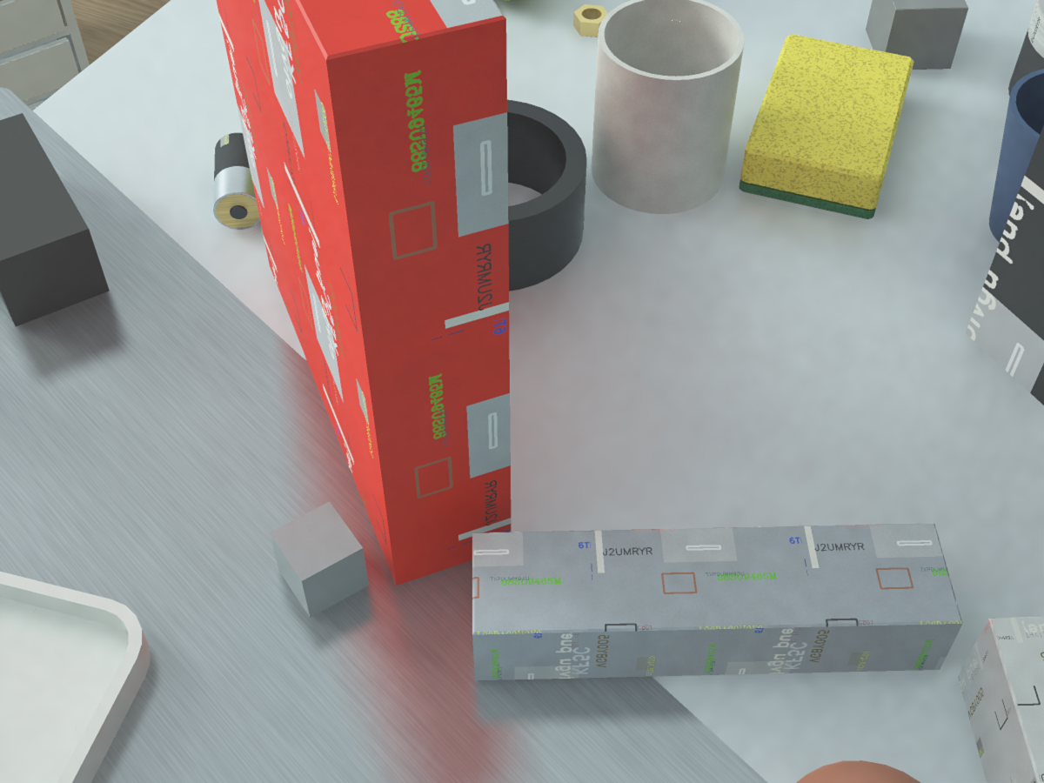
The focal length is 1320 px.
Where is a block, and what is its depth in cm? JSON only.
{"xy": [918, 30], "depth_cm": 77.2}
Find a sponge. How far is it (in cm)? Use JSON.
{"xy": [826, 126], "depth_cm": 71.1}
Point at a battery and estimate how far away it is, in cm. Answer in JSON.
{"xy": [233, 184], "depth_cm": 68.5}
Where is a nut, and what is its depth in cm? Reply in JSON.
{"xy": [588, 19], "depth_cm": 81.0}
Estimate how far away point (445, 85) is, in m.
0.376
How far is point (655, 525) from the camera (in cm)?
57.7
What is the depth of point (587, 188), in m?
0.723
